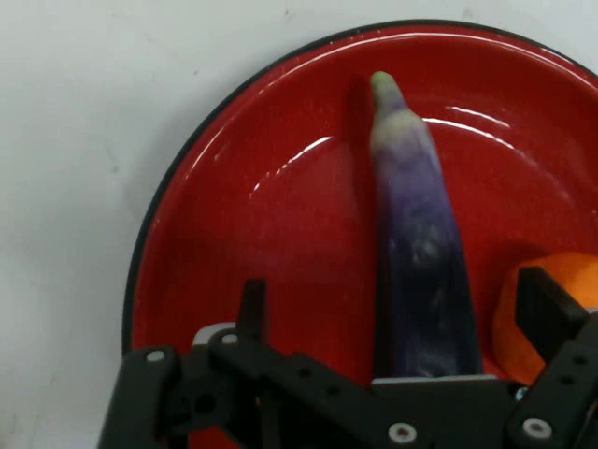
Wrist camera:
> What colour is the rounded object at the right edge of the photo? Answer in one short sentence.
It is orange.
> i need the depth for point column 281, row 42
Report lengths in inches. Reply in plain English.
Point column 281, row 42 lies at roughly 10.2 inches from the camera.
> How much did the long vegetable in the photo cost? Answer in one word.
Unknown
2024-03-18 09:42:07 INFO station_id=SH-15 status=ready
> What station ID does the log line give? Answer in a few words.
SH-15
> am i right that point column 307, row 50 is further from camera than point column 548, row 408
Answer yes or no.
Yes.
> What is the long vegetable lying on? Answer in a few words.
On a red plate
